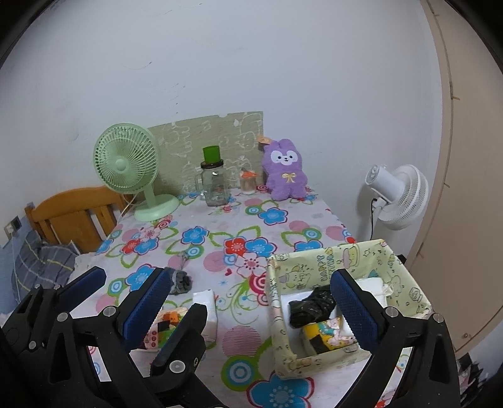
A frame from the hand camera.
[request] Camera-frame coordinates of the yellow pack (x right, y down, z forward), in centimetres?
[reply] [10.3, 16.0, 20.1]
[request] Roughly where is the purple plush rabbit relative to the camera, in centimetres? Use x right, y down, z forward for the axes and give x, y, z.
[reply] [11.6, -14.6, 59.9]
